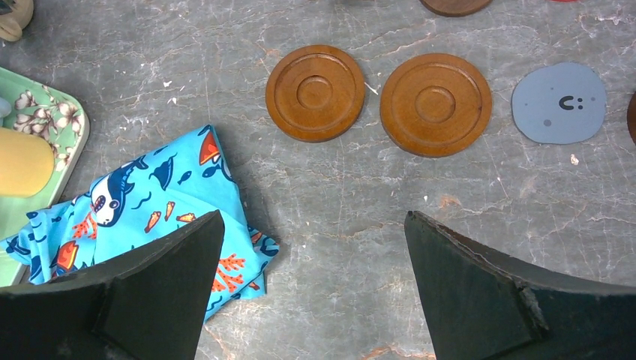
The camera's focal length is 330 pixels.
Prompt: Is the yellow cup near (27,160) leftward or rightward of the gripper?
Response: left

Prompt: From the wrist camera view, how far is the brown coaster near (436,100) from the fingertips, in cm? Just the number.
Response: 24.2

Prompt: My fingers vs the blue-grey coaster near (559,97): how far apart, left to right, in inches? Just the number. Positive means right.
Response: +9.5

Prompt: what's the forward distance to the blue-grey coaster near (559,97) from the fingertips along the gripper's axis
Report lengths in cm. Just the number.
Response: 18.3

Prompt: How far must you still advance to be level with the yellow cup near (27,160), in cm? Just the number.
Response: 17.3

